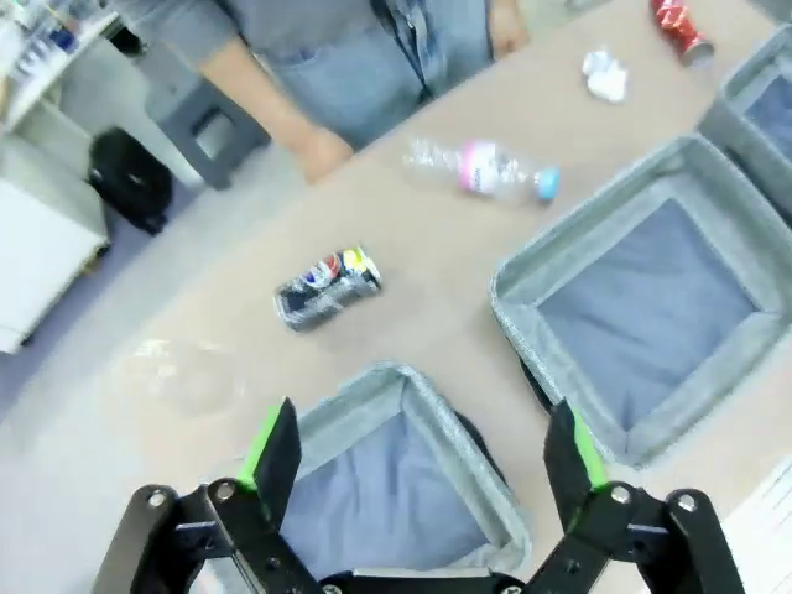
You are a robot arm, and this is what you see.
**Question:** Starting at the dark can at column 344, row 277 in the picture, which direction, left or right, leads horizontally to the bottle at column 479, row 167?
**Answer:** Right

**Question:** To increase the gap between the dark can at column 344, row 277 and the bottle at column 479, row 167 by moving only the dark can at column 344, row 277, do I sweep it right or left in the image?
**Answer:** Left

